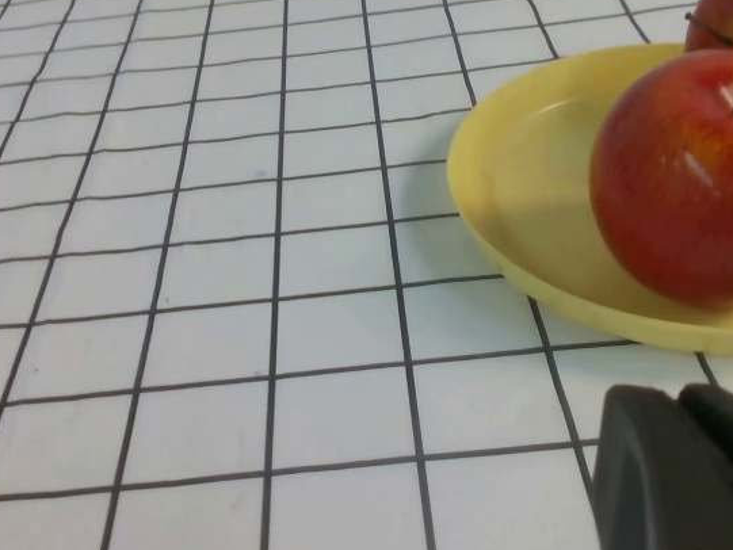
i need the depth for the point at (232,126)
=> The depth is 41.1 cm.
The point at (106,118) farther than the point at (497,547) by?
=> The point at (106,118) is 20.0 cm farther back.
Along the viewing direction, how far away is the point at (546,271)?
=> Looks like 30.7 cm.
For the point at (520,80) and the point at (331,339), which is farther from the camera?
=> The point at (520,80), I'd say.
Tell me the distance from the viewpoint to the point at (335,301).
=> About 31.0 cm.
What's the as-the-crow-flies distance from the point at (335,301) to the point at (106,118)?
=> I'd say 19.8 cm.
